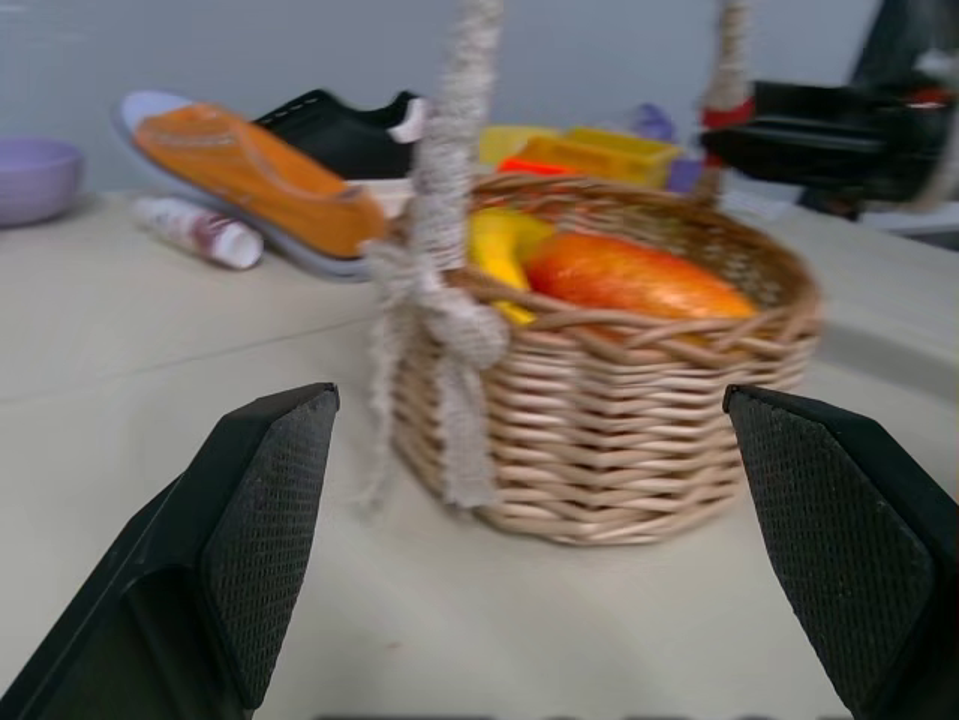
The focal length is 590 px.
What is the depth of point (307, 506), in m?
0.088
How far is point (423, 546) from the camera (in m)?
0.231
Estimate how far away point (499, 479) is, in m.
0.225
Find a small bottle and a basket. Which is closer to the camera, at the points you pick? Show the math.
Small bottle: pixel (194, 234), depth ≈ 45.3 cm
Basket: pixel (630, 405), depth ≈ 20.2 cm
Compare the depths: 20.2 < 45.3
Closer: basket
